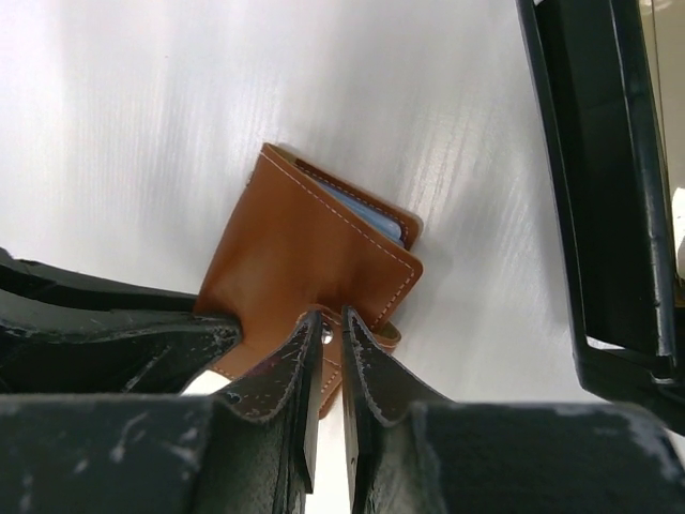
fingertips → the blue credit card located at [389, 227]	39 millimeters.
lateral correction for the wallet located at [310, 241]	8 millimeters to the left.
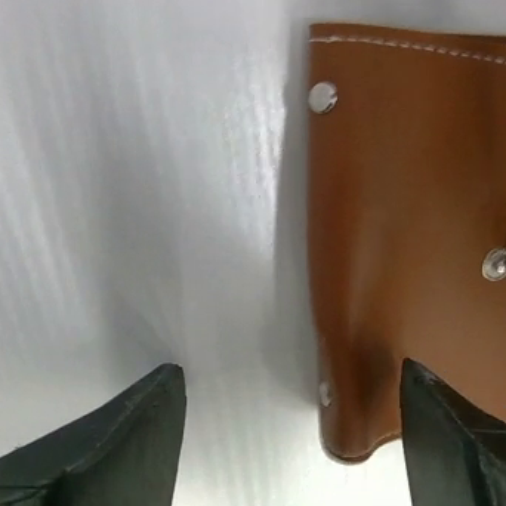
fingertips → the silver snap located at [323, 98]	68 millimeters.
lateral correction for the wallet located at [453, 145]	40 millimeters to the right.
